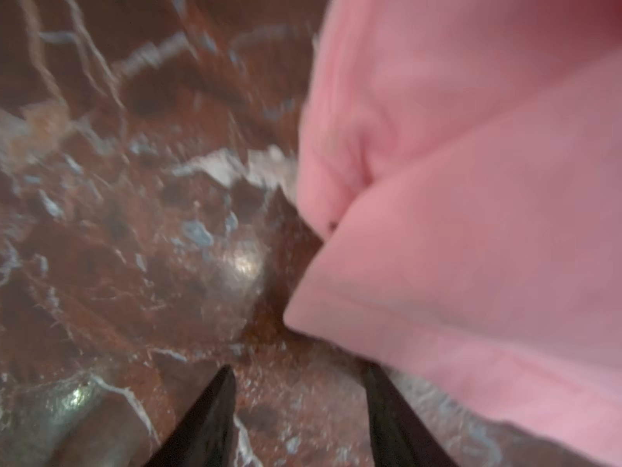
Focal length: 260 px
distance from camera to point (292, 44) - 2.8 in
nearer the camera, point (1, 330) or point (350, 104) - point (350, 104)
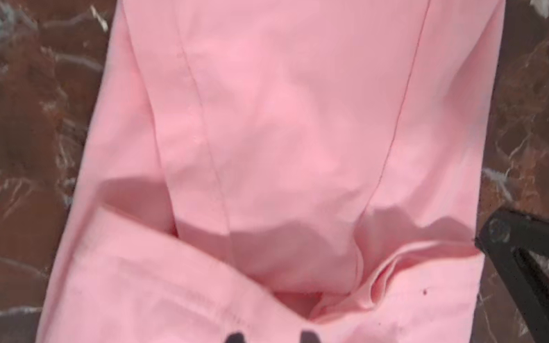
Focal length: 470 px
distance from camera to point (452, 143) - 11.0 in
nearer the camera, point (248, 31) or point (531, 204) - point (248, 31)
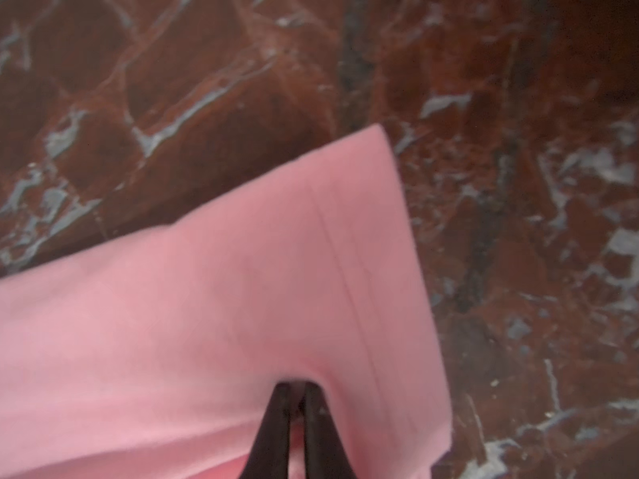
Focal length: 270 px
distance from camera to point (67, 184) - 3.2 in
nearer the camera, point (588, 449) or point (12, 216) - point (12, 216)
